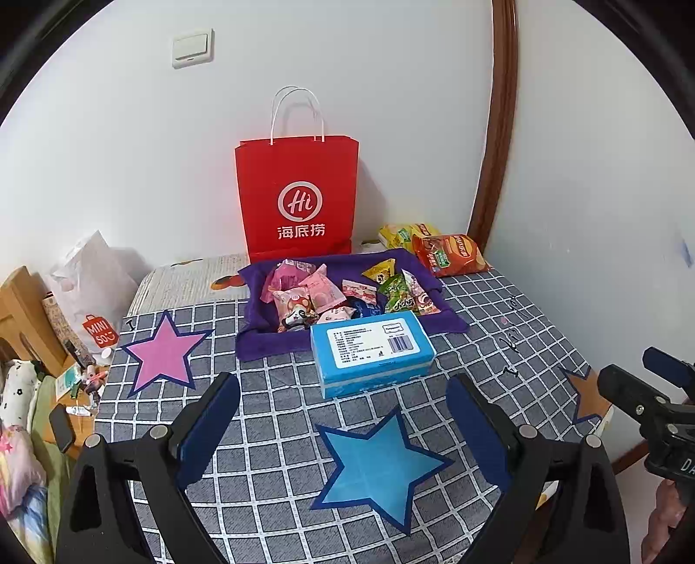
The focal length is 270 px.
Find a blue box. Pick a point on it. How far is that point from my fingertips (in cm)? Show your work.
Where the fingertips would meet: pixel (342, 371), depth ≈ 13.1 cm
Blue box: pixel (365, 353), depth ≈ 33.4 cm
Ahead = object depth - fingertip depth = 33.4 - 13.1 = 20.3 cm
Right of the fingertips ≈ 2.9 cm
Down from the fingertips ≈ 3.1 cm
Total distance = √(ahead² + right² + down²) = √(20.3² + 2.9² + 3.1²) = 20.7 cm
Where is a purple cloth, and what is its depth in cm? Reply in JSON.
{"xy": [259, 339], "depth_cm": 37.4}
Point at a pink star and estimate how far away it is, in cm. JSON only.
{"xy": [163, 355], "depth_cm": 36.6}
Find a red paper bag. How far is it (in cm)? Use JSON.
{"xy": [298, 185], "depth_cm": 45.2}
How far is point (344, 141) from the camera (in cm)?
42.4
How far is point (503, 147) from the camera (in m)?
0.588
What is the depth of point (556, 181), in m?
0.473
